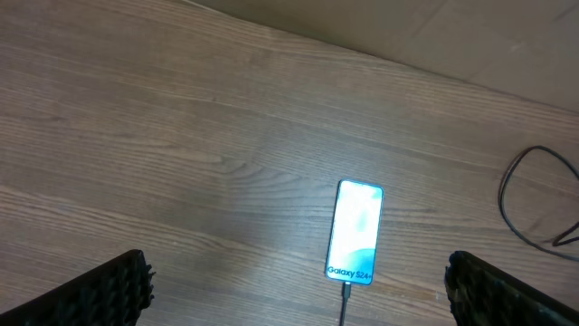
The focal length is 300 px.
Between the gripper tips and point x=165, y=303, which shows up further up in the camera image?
The gripper tips.
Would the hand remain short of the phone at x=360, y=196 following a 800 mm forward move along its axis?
Nope.
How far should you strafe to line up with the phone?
116 mm to the right.
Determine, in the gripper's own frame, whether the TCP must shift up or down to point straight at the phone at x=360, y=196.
Down.
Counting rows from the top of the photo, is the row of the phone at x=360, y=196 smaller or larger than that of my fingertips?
Smaller.
